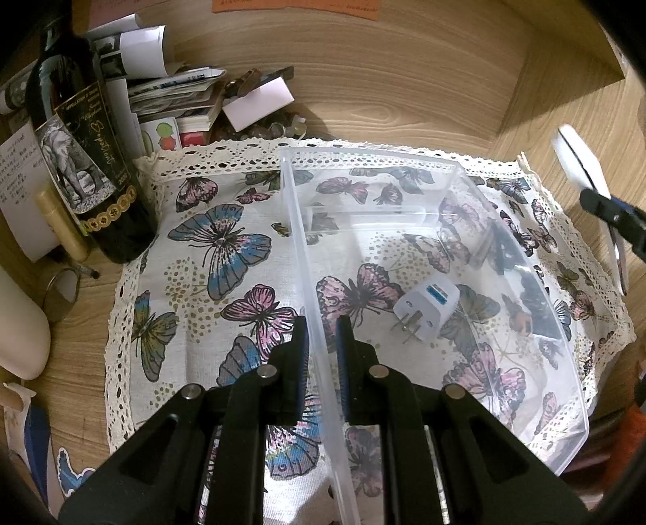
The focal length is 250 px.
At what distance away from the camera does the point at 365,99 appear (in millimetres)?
302

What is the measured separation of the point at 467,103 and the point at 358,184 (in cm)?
33.7

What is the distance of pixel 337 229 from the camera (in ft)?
0.737

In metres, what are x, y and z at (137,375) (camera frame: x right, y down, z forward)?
(-0.129, 0.080, 0.123)

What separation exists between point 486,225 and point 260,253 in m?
0.188

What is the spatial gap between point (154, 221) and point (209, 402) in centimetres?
21.3

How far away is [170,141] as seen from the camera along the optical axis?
18.3cm

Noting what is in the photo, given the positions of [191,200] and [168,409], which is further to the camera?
[191,200]

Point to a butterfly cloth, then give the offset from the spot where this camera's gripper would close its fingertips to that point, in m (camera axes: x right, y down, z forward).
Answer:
(210, 258), offset (-0.091, -0.037, 0.057)

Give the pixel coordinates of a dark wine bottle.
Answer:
(81,161)

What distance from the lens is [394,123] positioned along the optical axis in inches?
13.50

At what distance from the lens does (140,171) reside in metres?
0.180

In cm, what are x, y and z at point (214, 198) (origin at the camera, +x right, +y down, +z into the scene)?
(-10.7, -6.2, 22.5)

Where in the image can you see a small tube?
(60,222)

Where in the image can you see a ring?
(60, 286)

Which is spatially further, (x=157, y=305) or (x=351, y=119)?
(x=351, y=119)

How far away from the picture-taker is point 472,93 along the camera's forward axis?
303 millimetres

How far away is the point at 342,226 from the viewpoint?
0.228 meters

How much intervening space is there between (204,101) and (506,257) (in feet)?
0.942

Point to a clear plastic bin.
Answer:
[521,259]

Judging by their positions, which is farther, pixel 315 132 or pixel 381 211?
pixel 315 132

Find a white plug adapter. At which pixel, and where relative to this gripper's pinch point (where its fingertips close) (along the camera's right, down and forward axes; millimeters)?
[427, 309], offset (75, 0, 34)

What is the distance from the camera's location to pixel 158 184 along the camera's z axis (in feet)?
0.678
